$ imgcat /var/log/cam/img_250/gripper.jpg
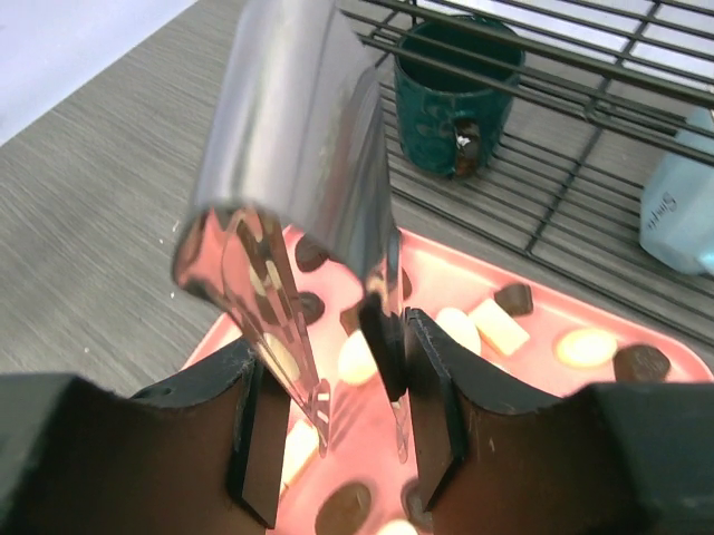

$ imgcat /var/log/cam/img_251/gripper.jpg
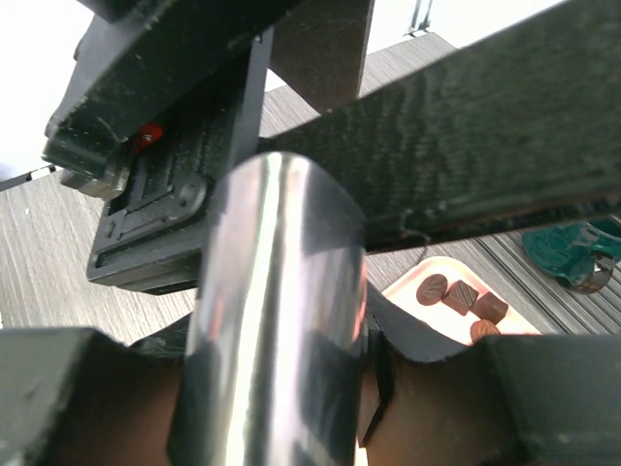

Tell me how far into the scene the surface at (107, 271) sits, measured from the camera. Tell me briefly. 8.0 centimeters from the camera.
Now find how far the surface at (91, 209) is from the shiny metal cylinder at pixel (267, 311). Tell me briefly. About 46.3 centimeters.
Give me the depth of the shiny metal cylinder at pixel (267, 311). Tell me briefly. I'd estimate 4.8 centimeters.
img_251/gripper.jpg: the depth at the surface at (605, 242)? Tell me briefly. It's 31.1 centimeters away.
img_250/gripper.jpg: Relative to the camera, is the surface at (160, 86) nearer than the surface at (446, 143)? no
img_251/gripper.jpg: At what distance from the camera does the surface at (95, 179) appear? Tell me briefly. Close to 7.7 centimeters.
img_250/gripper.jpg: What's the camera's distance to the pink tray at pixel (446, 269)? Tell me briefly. Somewhere near 32.2 centimeters.
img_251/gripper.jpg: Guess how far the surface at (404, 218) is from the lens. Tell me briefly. I'd estimate 4.7 centimeters.
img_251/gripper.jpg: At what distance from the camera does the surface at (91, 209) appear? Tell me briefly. Maybe 43.6 centimeters.
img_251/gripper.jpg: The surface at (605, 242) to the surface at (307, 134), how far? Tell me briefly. It comes to 35.1 centimeters.
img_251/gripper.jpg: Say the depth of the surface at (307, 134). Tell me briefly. Roughly 6.1 centimeters.
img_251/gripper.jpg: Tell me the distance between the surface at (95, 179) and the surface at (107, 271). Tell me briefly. Best guess: 1.9 centimeters.
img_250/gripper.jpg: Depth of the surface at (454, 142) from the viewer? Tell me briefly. Its depth is about 30.8 centimeters.
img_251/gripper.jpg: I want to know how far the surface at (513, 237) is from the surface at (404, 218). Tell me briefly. Roughly 42.0 centimeters.
